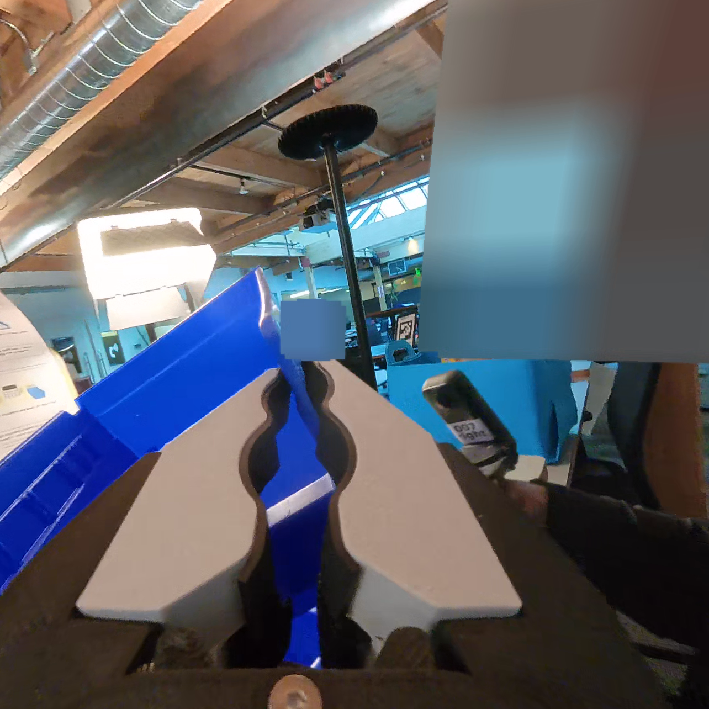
Q1. Relative to the camera, is pixel (276, 70) farther off than pixel (632, 383)?
Options: Yes | No
A1. Yes

Q2. camera to pixel (390, 696) distance pls
Options: 11 centimetres | 7 centimetres | 5 centimetres
A2. 5 centimetres

Q3. Work out which of pixel (107, 95) and pixel (291, 411) is closer to the camera.
Options: pixel (291, 411) | pixel (107, 95)
A3. pixel (291, 411)

